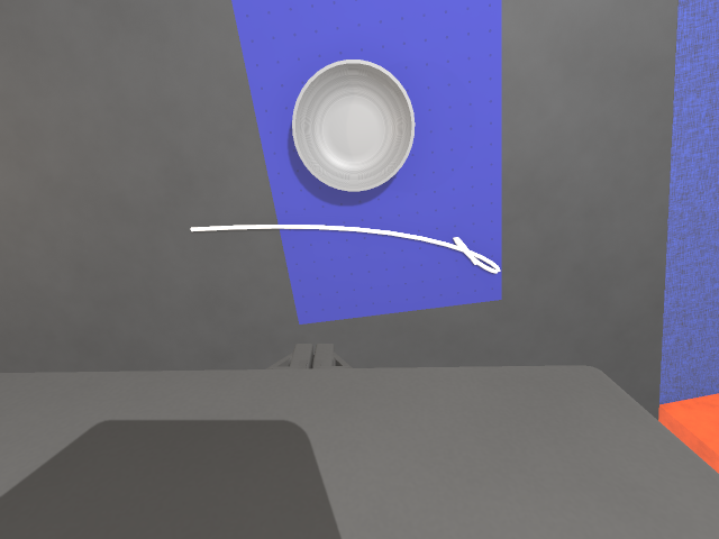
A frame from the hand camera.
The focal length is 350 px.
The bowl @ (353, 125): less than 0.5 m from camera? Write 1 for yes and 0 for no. 1
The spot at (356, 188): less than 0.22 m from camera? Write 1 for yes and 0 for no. 0
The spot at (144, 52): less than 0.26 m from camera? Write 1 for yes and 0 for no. 0
